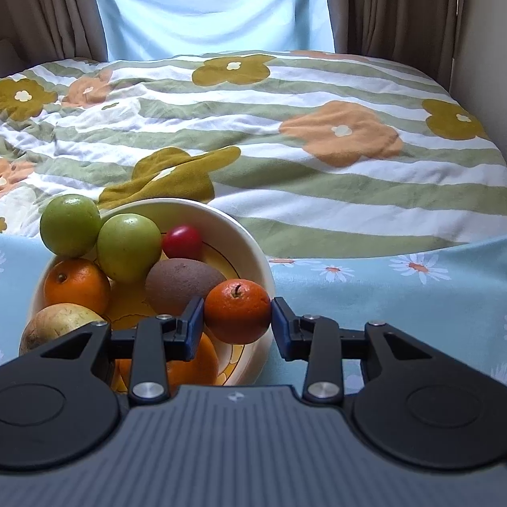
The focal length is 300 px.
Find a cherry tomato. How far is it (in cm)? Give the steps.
Position in the image: (183, 236)
Opposite edges: (162, 241), (203, 243)
Size in the image = sqrt((203 - 162)**2 + (243 - 241)**2) = 41 px
Physical size ~ 3.3 cm
Distance from the camera = focal length * physical size / size in the image = 300 * 3.3 / 41 = 24.1 cm
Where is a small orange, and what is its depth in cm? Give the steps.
Position in the image: (238, 311)
Opposite edges: (235, 344), (239, 278)
Size in the image = sqrt((239 - 235)**2 + (344 - 278)**2) = 66 px
Physical size ~ 3.1 cm
Distance from the camera = focal length * physical size / size in the image = 300 * 3.1 / 66 = 14.1 cm
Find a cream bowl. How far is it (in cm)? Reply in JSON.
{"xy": [255, 246], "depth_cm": 21.7}
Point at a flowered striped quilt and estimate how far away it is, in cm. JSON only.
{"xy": [271, 146], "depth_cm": 61.1}
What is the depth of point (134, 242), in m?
0.217
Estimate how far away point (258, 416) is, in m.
0.050
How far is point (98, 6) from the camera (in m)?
1.068
